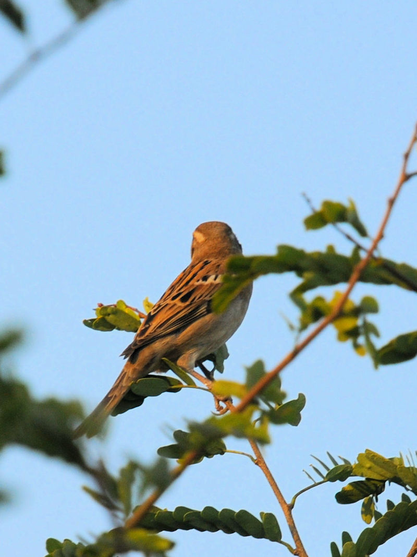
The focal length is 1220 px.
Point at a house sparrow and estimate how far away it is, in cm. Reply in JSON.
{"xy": [181, 319], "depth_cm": 68.3}
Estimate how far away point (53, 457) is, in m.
0.249
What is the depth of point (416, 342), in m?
0.283
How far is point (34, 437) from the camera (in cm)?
24.9
